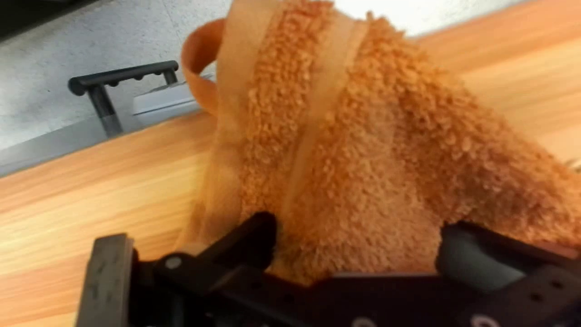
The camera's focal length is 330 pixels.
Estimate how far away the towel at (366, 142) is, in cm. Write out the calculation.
Actual span ≈ 10.8 cm
Opposite edges: (213, 140), (538, 145)
Span in pixels = √((538 − 213)² + (145 − 140)²) = 325 px
Depth = focal length × actual span / span in pixels = 330 × 10.8 / 325 = 11.0 cm
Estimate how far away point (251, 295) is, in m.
0.08
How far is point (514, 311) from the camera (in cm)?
7.1
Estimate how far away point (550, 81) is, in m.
0.11
